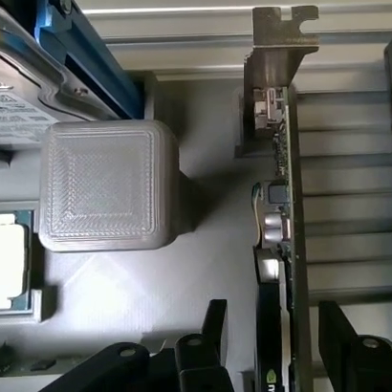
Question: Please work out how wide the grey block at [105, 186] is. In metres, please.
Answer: 0.030

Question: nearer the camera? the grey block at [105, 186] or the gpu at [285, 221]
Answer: grey block

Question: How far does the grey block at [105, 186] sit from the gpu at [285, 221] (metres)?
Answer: 0.080

